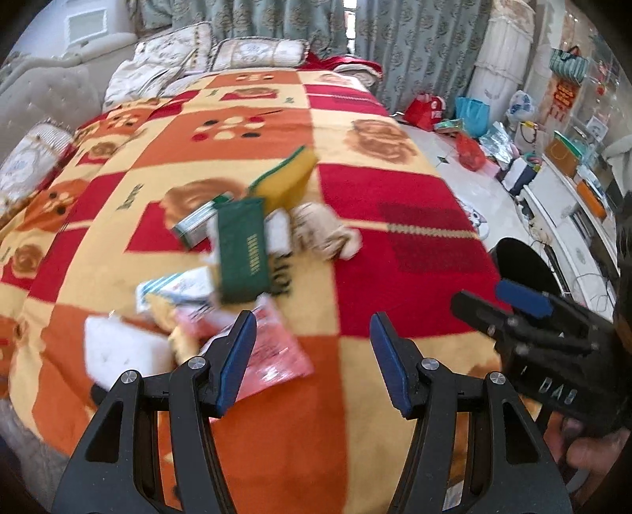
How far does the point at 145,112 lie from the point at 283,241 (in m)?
1.07

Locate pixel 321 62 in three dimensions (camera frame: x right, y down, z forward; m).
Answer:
(0.058, -1.308, 1.242)

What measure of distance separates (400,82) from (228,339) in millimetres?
2379

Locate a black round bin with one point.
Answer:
[525,269]

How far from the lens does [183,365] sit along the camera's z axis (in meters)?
0.07

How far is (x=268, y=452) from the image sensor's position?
0.14 metres

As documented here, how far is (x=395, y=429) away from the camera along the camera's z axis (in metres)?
0.15

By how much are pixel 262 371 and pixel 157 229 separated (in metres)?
0.21

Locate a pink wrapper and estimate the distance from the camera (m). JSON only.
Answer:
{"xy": [273, 348], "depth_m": 0.167}

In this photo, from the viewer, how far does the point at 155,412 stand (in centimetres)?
6.1

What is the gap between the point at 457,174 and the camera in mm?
1393

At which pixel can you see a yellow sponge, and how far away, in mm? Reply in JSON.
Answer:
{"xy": [284, 178], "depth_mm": 225}

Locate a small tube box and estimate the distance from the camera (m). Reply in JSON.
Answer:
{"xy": [197, 223], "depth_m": 0.231}

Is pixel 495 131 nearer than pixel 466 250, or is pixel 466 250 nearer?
pixel 466 250

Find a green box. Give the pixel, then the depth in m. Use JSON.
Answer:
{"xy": [242, 253], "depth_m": 0.198}

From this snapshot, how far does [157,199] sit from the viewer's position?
282mm

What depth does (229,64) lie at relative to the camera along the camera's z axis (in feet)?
3.80

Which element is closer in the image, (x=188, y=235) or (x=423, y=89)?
(x=188, y=235)

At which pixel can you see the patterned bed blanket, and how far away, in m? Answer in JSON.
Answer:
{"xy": [401, 283], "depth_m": 0.237}

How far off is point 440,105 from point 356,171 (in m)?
2.09

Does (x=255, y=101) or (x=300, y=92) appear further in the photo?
(x=300, y=92)

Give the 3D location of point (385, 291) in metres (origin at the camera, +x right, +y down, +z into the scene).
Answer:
(0.070, 0.032, 0.229)

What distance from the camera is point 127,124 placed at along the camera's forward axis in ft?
2.14
